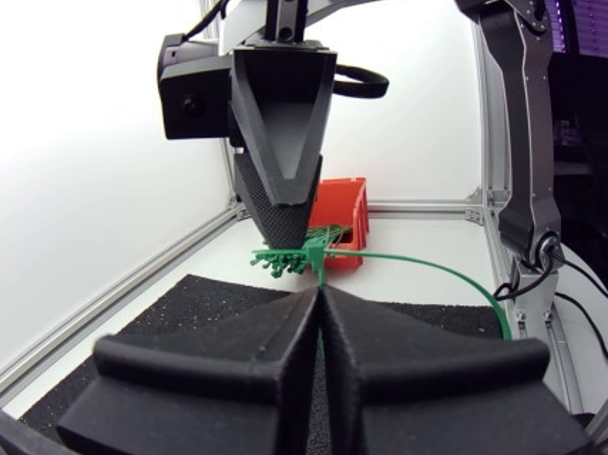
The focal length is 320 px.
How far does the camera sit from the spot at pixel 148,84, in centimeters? 66.0
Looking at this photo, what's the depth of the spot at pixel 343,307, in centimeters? 7.9
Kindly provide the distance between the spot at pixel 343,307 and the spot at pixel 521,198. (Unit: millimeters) 351
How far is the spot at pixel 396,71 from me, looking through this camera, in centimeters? 67.8
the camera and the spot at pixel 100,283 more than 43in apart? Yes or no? No.
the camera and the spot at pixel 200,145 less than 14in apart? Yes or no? No.
